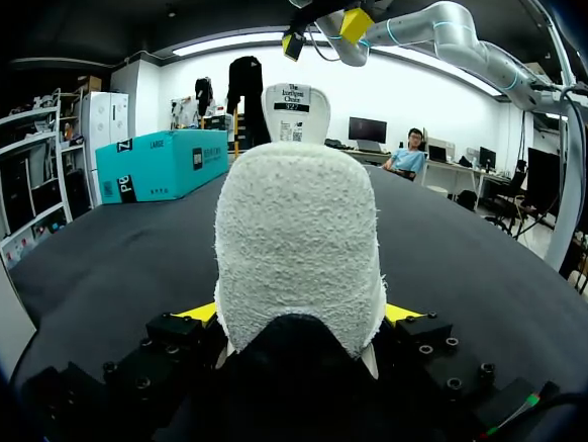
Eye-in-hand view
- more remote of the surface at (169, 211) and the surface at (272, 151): surface at (169, 211)
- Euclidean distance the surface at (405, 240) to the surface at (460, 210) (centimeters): 27.3
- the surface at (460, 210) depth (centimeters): 38.5
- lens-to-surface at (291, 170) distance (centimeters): 6.1
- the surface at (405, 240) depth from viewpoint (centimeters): 25.6
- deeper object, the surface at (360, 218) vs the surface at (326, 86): surface at (326, 86)
